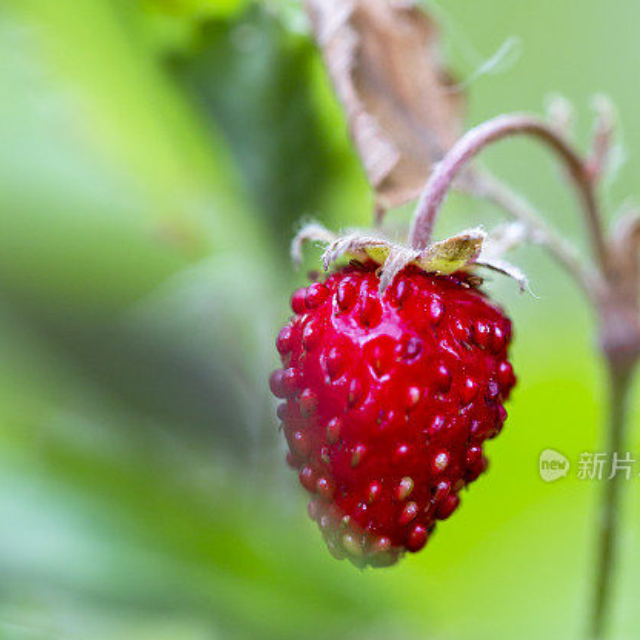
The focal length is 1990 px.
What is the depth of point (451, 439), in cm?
9.2
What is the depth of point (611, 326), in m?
0.11
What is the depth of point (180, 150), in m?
0.13
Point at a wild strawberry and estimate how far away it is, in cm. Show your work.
Location: (388, 400)
Opposite edges: (363, 563), (410, 265)
Span in pixels = √((410 − 363)² + (563 − 265)²) = 302 px
Physical span ≈ 1.4 cm
Depth = focal length × physical span ÷ span in pixels = 1990 × 1.4 ÷ 302 = 9.2 cm
